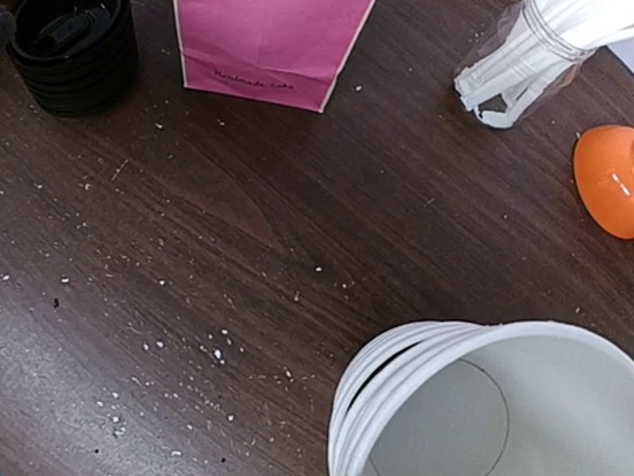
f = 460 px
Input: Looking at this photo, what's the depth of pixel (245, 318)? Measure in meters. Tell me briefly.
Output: Looks like 0.303 metres.
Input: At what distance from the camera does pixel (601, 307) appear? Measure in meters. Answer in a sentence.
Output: That's 0.353 metres.
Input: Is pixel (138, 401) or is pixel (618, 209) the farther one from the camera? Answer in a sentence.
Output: Pixel (618, 209) is deeper.
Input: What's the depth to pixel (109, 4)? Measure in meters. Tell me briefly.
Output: Roughly 0.263 metres.
